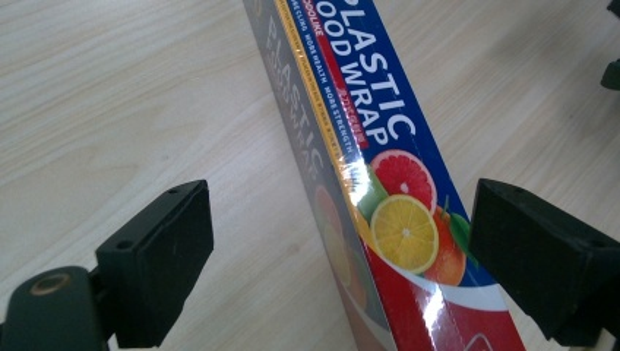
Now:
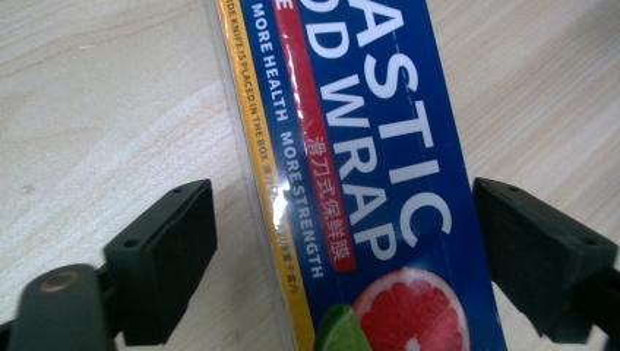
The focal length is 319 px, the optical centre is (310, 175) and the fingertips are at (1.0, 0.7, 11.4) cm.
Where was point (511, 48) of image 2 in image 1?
[450, 66]
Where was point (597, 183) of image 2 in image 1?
[525, 146]
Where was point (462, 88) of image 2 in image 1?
[422, 91]
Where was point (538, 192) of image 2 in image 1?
[485, 154]
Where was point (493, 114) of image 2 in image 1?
[445, 105]
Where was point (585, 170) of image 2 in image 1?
[516, 138]
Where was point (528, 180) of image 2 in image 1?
[476, 146]
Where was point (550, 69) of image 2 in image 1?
[478, 76]
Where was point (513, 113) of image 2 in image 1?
[459, 104]
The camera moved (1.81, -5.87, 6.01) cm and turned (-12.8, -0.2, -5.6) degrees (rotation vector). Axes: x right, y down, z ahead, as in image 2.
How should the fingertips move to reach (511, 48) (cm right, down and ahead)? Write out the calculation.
In image 1: (450, 66)
Lens distortion: small
Corrected for the turn = (450, 66) rotated by (12.8, 0.2, 5.6) degrees = (481, -5)
Shift in y = -5 - 48 = -53 px
Pixels from centre = -5 - 175 = -180 px
Depth = (focal length * move down - pixels from centre * move ahead) / shift = (319 * (-5.87) - (-180) * 6.01) / (-53) = (-1872.53 - (-1081.8)) / (-53) = -790.73 / (-53) = 14.9 cm
Right of the camera = (x - centre x) * depth / focal length = (511 - 310) * 14.9 / 319 = 9.4 cm
Down from the camera = (y - centre y) * depth / focal length = (48 - 175) * 14.9 / 319 = -5.9 cm
Offset = (right, down, depth) - fingertips = (9.4, -5.9, 14.9) - (1.0, 0.7, 11.4) = (8.4, -6.6, 3.5) cm
Between the fingers? no
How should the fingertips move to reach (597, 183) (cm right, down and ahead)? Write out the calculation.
In image 1: (525, 146)
Lens distortion: small
Corrected for the turn = (525, 146) rotated by (12.8, 0.2, 5.6) degrees = (541, 94)
Shift in y = 94 - 183 = -89 px
Pixels from centre = 94 - 175 = -81 px
Depth = (focal length * move down - pixels from centre * move ahead) / shift = (319 * (-5.87) - (-81) * 6.01) / (-89) = (-1872.53 - (-486.81)) / (-89) = -1385.72 / (-89) = 15.6 cm
Right of the camera ~ 14.2 cm
Down from the camera ~ 0.4 cm
Offset = (right, down, depth) - fingertips = (14.2, 0.4, 15.6) - (1.0, 0.7, 11.4) = (13.2, -0.3, 4.2) cm
Between the fingers? no
